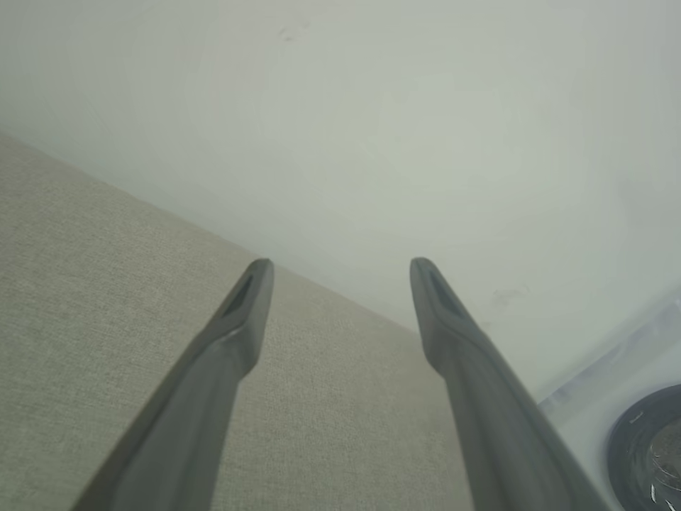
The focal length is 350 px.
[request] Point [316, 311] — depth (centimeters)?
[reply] 44.4
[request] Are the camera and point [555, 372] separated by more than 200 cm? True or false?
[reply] False
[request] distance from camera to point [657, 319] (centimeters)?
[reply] 97.1
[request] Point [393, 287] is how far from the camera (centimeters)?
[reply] 75.3
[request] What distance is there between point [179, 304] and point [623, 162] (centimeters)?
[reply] 87.5
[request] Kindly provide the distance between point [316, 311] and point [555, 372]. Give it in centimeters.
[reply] 97.5
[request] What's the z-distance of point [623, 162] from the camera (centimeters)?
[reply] 69.6
